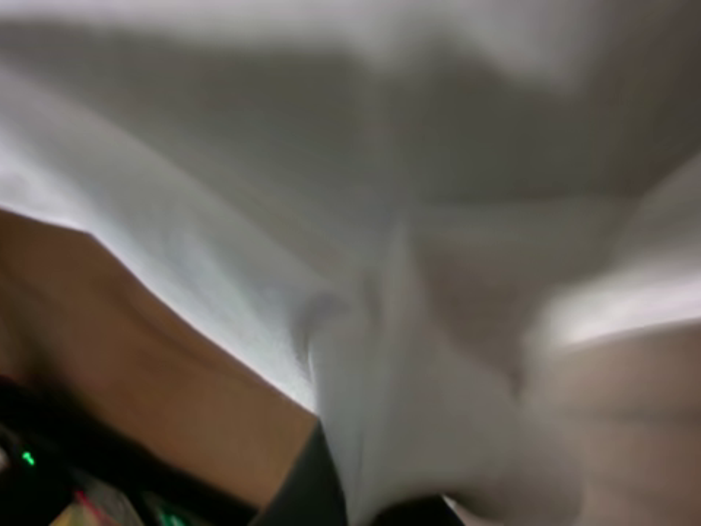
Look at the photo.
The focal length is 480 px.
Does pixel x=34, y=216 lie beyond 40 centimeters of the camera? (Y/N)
N
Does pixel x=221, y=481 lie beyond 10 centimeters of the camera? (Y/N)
Y
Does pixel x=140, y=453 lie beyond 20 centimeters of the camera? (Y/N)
Y
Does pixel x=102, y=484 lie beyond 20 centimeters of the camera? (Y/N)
Y
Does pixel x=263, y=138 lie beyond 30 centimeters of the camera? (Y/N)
N
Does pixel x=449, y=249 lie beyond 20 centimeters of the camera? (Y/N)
N
